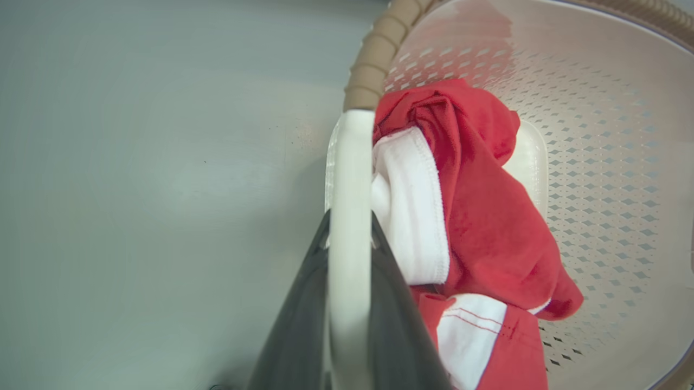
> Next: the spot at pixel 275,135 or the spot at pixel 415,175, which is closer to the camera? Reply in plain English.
Comparing the spot at pixel 275,135 and the spot at pixel 415,175, the smaller distance from the camera belongs to the spot at pixel 415,175.
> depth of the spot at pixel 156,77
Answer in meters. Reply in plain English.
The camera is separated from the spot at pixel 156,77 by 0.266 m.
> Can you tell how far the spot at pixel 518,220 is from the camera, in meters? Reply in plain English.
The spot at pixel 518,220 lies at roughly 0.136 m from the camera.
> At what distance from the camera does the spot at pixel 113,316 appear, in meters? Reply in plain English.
As far as I can tell, the spot at pixel 113,316 is 0.257 m from the camera.
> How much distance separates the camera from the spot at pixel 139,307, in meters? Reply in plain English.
In this image, the depth of the spot at pixel 139,307 is roughly 0.262 m.
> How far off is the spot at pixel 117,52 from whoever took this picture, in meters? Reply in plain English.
Along the camera's viewing axis, the spot at pixel 117,52 is 0.263 m out.
